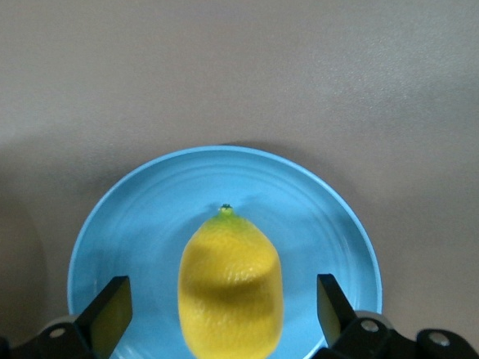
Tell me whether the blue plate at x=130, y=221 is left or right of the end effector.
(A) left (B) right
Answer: A
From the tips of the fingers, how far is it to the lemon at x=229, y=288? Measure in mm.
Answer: 9 millimeters
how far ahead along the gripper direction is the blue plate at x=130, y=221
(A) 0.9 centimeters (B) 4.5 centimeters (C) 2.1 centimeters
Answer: B
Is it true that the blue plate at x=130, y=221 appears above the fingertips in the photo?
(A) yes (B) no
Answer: A
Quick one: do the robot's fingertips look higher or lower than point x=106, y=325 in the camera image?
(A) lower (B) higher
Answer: B
